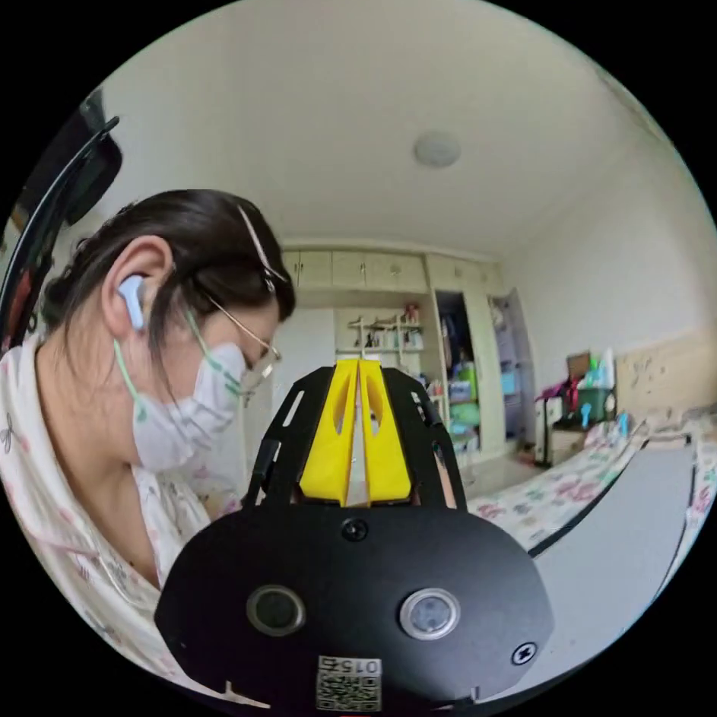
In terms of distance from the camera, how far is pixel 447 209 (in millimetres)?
2419

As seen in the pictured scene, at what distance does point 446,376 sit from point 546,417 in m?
1.563

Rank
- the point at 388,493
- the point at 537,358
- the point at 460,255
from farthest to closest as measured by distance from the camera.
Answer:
the point at 460,255
the point at 537,358
the point at 388,493

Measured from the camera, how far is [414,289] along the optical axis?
10.917 feet

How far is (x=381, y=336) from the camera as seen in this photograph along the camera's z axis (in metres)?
3.743

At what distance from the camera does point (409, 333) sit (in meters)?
3.735

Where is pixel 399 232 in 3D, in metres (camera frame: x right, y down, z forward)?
(0.634, -1.959, 2.967)

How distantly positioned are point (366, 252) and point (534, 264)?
2.817 metres

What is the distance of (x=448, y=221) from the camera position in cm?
263.9

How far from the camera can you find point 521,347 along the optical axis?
119.87 inches

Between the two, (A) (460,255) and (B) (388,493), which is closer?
(B) (388,493)

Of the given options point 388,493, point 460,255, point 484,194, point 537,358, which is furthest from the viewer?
point 460,255

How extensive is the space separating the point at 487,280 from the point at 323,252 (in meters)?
2.947

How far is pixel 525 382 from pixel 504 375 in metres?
0.389

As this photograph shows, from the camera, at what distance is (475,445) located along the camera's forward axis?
289.0 centimetres

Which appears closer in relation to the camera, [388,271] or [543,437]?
[543,437]

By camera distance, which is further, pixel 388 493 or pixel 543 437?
pixel 543 437

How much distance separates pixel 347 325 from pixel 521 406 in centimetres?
341.4

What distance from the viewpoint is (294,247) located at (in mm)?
3104

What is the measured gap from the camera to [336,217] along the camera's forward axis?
8.793 feet

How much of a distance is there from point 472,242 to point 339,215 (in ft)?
7.211

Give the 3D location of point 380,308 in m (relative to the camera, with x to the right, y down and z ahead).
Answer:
(0.404, -0.925, 3.861)

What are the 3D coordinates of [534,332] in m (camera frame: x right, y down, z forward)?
(2.828, -0.435, 2.730)
